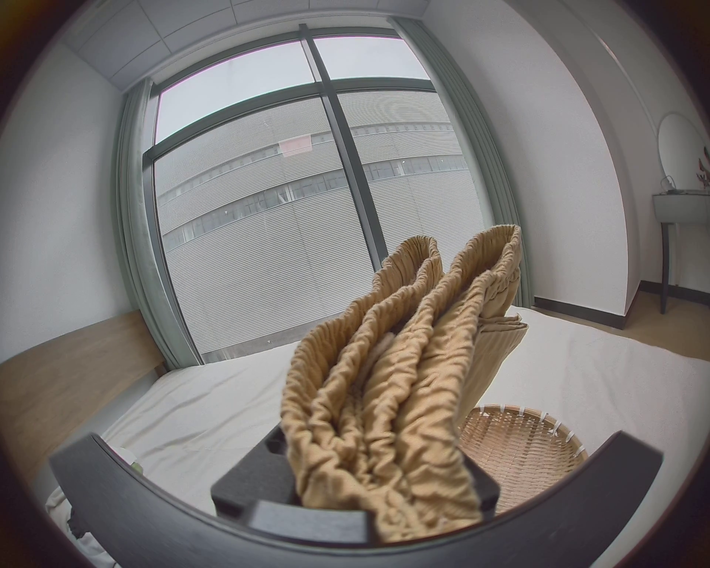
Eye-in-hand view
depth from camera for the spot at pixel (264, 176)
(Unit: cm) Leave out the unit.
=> 103.5
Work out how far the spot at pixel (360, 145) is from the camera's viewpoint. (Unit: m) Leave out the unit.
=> 1.054
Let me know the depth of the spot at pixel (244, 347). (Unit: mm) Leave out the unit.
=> 1125
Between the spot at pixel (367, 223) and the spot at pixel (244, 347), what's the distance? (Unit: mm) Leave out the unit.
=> 1115
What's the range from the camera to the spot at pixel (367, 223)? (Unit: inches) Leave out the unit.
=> 42.4
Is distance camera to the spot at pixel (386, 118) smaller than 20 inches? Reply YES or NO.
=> NO
